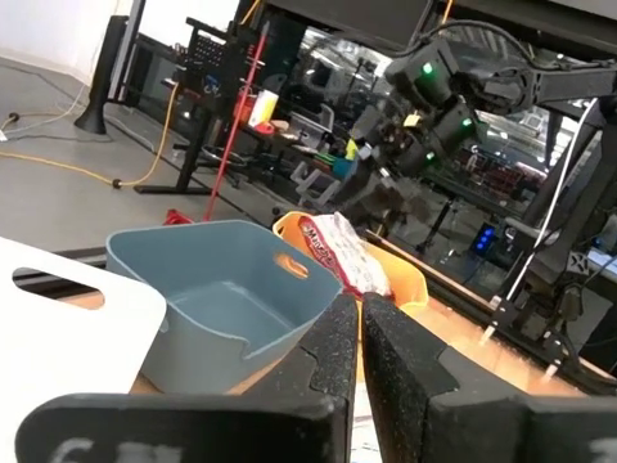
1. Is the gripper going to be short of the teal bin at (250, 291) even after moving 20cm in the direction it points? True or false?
true
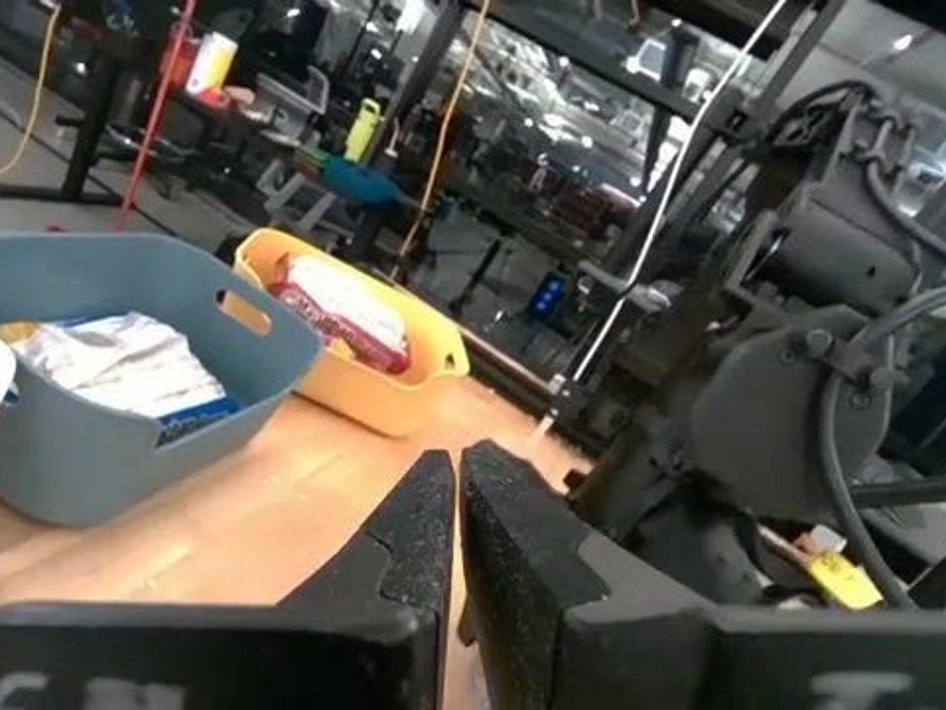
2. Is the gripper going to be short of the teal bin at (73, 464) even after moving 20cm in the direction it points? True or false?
false
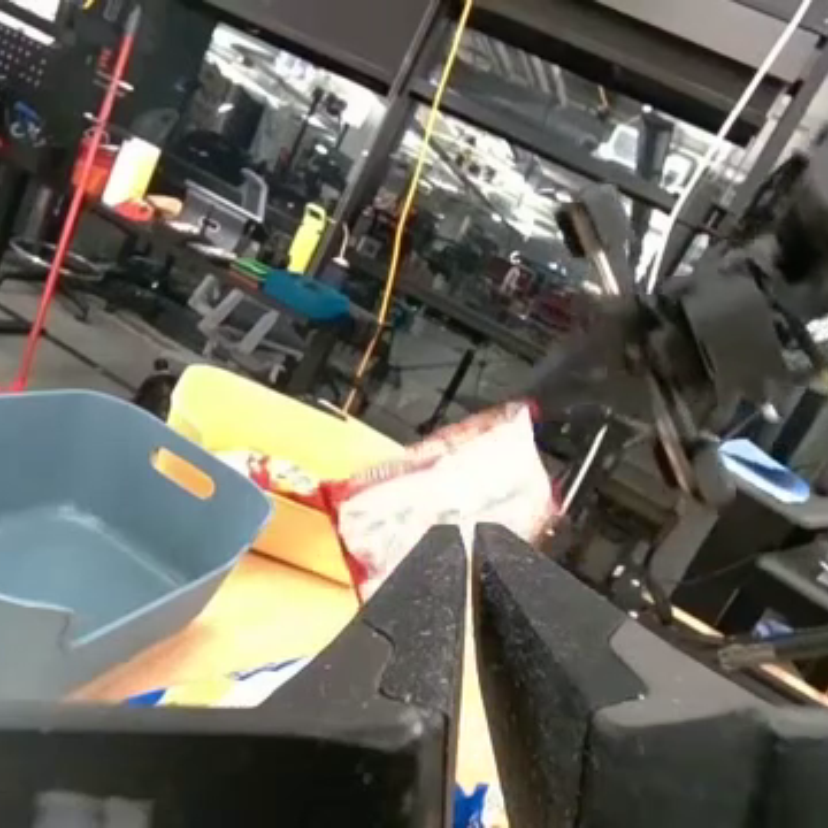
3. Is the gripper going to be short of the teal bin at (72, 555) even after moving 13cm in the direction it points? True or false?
true
